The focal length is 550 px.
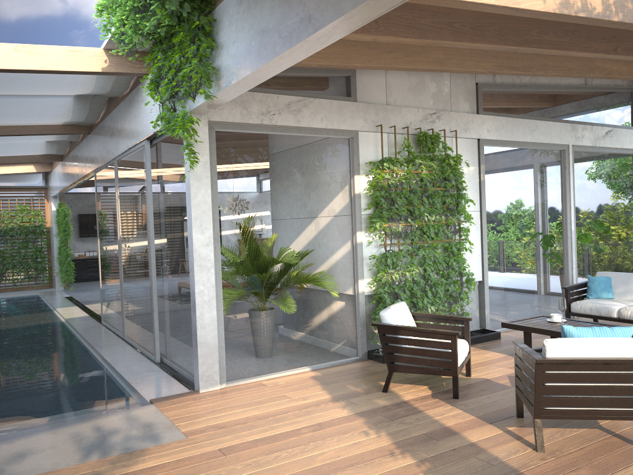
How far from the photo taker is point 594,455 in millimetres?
3599

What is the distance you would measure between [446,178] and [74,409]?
16.0 feet

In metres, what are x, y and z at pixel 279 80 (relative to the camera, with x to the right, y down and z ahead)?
(-0.40, -1.68, 5.85)

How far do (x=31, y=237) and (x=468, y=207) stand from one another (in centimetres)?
1403

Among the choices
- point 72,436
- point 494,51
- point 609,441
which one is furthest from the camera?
point 494,51

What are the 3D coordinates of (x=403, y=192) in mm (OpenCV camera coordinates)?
(1022, -524, 6406)

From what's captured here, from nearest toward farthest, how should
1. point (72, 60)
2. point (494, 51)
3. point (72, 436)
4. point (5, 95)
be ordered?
1. point (72, 436)
2. point (72, 60)
3. point (494, 51)
4. point (5, 95)

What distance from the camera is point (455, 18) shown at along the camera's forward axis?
17.1 feet

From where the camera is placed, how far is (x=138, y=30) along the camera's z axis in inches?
198

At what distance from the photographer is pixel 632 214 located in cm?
933

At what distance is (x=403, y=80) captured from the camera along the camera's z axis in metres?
6.70

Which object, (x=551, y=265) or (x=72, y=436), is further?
(x=551, y=265)

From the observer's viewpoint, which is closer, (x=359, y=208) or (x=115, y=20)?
(x=115, y=20)

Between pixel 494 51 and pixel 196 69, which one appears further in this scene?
pixel 494 51

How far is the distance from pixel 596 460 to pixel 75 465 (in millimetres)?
3470

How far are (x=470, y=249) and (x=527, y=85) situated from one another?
273cm

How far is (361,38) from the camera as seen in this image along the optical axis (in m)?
4.75

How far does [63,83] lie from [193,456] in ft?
16.6

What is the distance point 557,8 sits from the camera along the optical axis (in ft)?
15.2

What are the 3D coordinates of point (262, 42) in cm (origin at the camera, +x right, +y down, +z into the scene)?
(-38, -135, 381)

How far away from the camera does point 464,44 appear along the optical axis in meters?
5.34

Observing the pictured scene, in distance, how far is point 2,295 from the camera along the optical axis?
50.4 ft

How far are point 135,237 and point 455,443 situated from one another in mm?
5069
